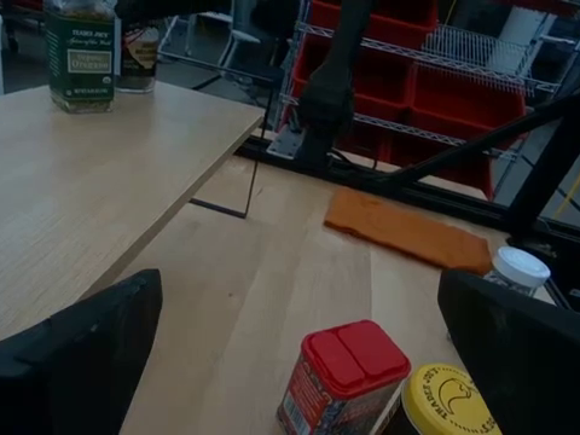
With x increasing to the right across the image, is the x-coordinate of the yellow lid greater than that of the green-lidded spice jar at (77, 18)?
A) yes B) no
A) yes
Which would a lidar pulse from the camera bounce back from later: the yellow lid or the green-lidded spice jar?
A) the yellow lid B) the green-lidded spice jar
B) the green-lidded spice jar
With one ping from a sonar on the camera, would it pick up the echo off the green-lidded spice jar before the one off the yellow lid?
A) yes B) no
B) no
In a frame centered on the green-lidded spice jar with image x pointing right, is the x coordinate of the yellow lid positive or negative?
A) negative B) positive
B) positive
